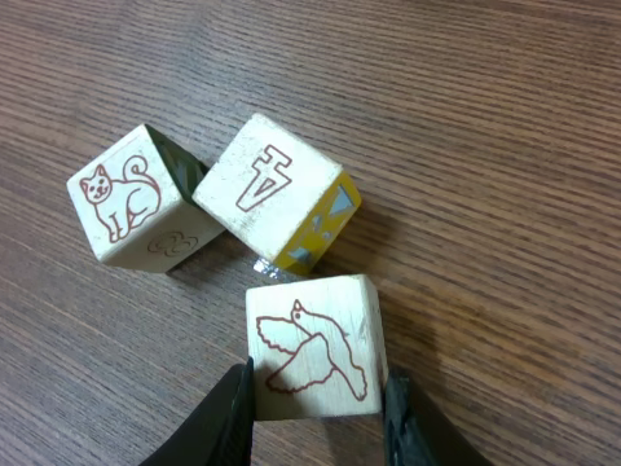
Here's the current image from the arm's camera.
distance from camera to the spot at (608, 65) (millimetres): 117
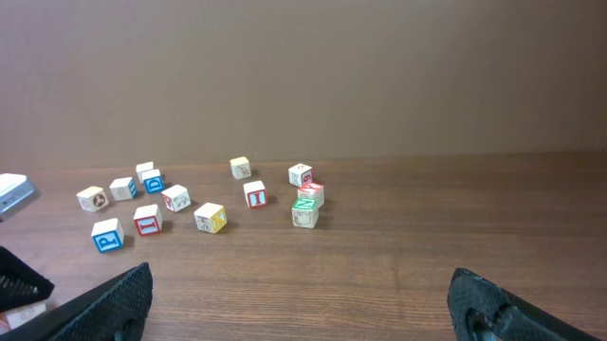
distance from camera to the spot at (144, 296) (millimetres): 91
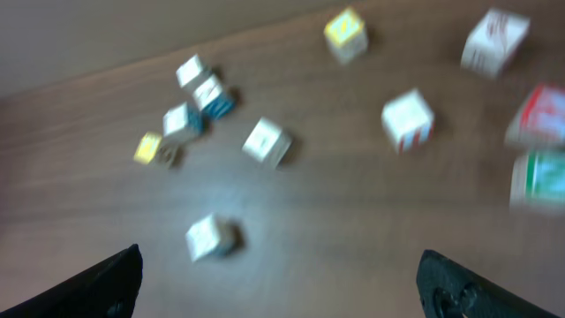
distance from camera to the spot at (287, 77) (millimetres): 326
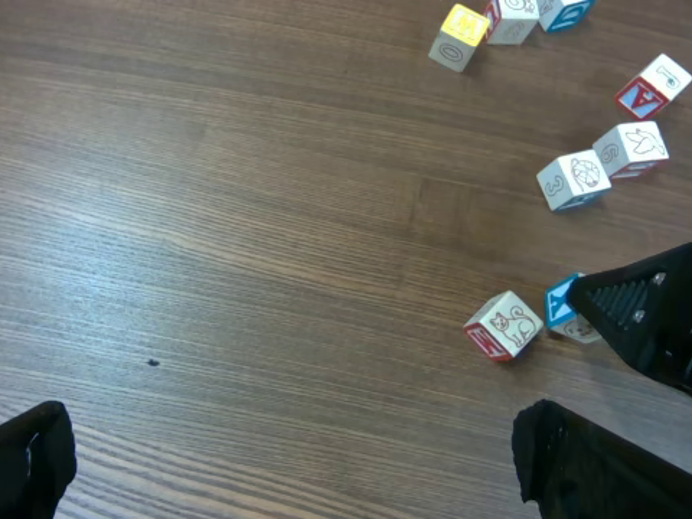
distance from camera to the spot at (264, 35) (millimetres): 368
